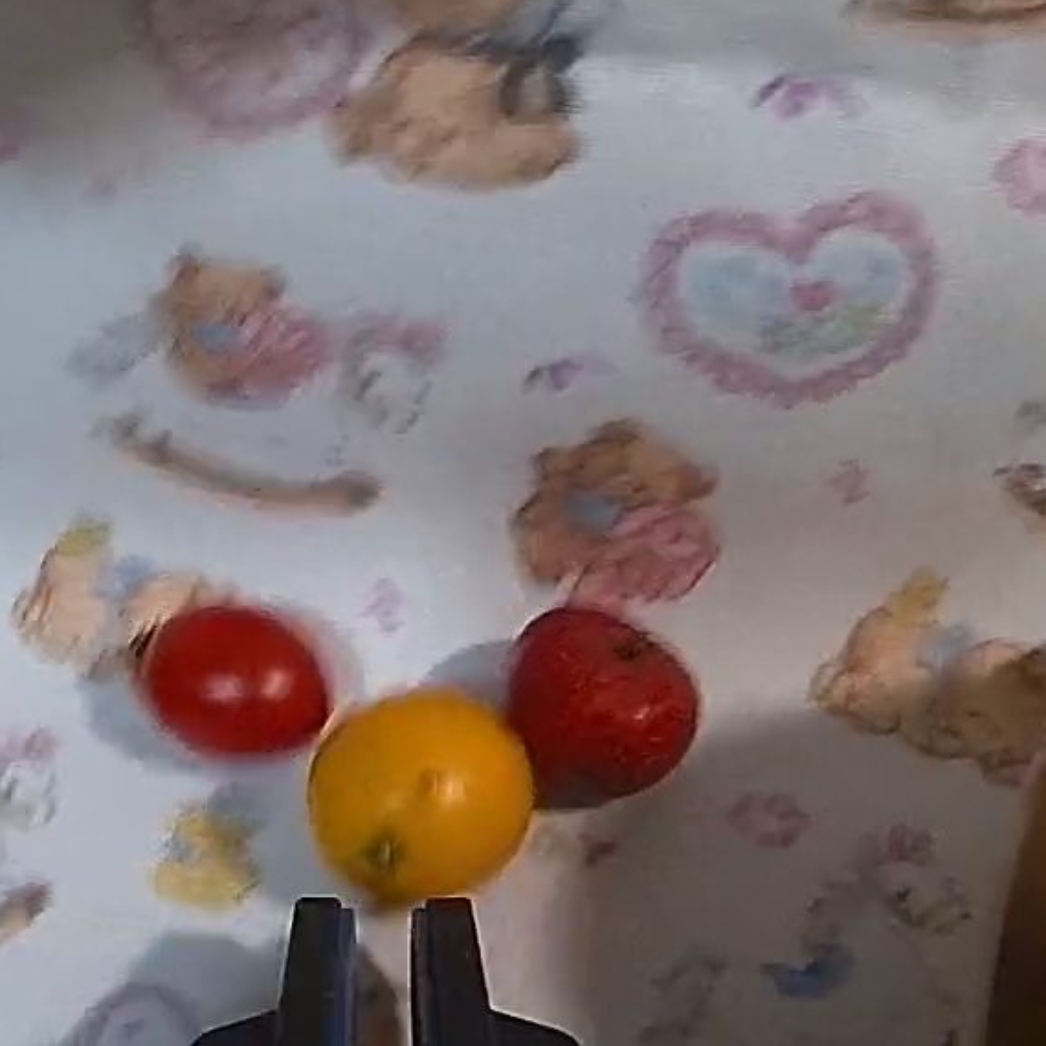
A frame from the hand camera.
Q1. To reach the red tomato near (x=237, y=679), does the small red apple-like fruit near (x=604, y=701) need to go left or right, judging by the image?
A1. left

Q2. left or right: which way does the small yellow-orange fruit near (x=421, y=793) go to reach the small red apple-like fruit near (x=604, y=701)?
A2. right

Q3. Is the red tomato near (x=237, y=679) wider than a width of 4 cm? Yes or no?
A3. no

